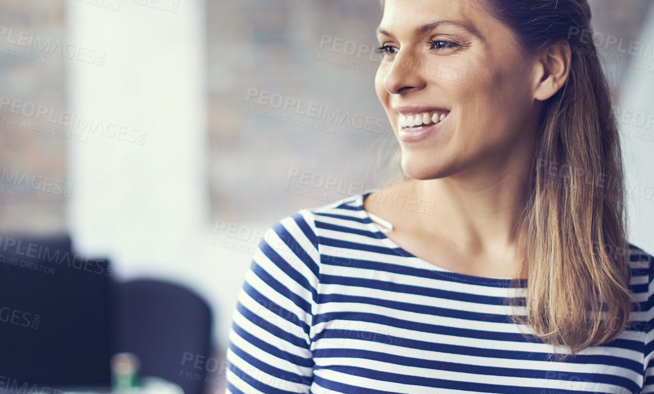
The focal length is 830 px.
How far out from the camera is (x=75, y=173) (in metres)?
3.85

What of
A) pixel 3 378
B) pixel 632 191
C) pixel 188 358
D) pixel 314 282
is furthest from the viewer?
pixel 632 191

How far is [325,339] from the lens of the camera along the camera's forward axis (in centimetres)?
108

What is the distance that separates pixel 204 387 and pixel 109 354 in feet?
2.96

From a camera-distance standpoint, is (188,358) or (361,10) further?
(361,10)

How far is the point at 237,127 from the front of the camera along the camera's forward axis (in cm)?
382

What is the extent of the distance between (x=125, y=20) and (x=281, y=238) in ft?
9.70

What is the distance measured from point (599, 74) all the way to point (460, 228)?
0.32 meters

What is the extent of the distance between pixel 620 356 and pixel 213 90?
9.63ft

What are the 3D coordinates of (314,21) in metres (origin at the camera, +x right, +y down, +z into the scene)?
(-0.06, -0.79, 3.79)

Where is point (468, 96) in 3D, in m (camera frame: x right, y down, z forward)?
(0.19, -0.13, 1.11)

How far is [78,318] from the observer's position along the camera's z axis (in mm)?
2033

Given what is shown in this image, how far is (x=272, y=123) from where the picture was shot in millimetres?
3814

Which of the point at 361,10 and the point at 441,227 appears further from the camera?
the point at 361,10

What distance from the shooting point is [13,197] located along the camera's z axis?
3859 millimetres

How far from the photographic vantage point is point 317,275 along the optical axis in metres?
1.10

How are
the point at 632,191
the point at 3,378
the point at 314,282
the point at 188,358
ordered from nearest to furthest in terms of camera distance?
1. the point at 314,282
2. the point at 3,378
3. the point at 188,358
4. the point at 632,191

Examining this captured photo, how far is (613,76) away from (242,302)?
122 inches

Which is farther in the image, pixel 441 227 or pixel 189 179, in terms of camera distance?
pixel 189 179

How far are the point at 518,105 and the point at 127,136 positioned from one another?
293cm

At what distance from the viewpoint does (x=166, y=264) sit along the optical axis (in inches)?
150

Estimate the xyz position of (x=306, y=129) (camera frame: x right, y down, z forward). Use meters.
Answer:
(-0.10, -0.31, 3.82)

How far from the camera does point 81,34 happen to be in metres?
3.83
